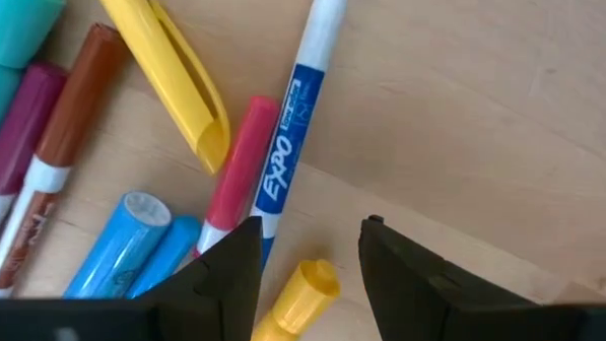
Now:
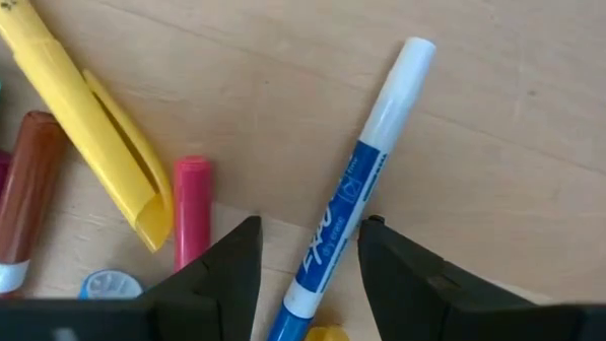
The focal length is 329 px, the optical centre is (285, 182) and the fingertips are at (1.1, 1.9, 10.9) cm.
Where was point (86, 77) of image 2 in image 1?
[152, 3]
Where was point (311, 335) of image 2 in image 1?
[306, 265]
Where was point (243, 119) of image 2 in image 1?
[280, 61]
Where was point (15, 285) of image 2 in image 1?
[56, 189]
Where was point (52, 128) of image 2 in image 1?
[115, 42]
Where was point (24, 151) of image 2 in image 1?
[87, 61]
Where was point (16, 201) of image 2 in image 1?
[69, 110]
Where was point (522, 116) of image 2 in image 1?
[536, 91]
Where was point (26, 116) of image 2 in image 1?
[94, 26]
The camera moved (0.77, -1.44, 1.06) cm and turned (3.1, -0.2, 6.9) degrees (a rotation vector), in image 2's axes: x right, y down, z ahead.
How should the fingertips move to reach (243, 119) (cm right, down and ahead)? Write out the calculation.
In image 1: (280, 61)
Lens distortion: small
With the camera's turn undone = (280, 61) rotated by (-3.1, 0.2, -6.9) degrees = (268, 82)
Parallax in y = 82 − 119 = -37 px
Pixels from centre = 82 − 182 = -100 px
Depth = (focal length × move down − pixels from centre × move ahead) ÷ parallax = (329 × (-1.44) − (-100) × 1.06) ÷ (-37) = (-473.76 − (-106)) ÷ (-37) = -367.76 ÷ (-37) = 9.9 cm
Right of the camera = (x − centre x) × depth ÷ focal length = (243 − 285) × 9.9 ÷ 329 = -1.3 cm
Down from the camera = (y − centre y) × depth ÷ focal length = (119 − 182) × 9.9 ÷ 329 = -1.9 cm
From the fingertips = (right, down, depth) − fingertips = (-1.3, -1.9, 9.9) − (1.1, 1.9, 10.9) = (-2.4, -3.8, -1.0) cm
Between the fingers? no
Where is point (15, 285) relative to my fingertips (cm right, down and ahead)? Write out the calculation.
In image 1: (56, 189)
Lens distortion: small
With the camera's turn undone = (56, 189) rotated by (-3.1, 0.2, -6.9) degrees = (60, 234)
Parallax in y = 234 − 285 = -51 px
Pixels from centre = 234 − 182 = 52 px
Depth = (focal length × move down − pixels from centre × move ahead) ÷ parallax = (329 × (-1.44) − 52 × 1.06) ÷ (-51) = (-473.76 − 55.12) ÷ (-51) = -528.88 ÷ (-51) = 10.4 cm
Right of the camera ≈ -8.7 cm
Down from the camera ≈ 3.3 cm
From the fingertips = (right, down, depth) − fingertips = (-8.7, 3.3, 10.4) − (1.1, 1.9, 10.9) = (-9.8, 1.4, -0.5) cm
Between the fingers? no
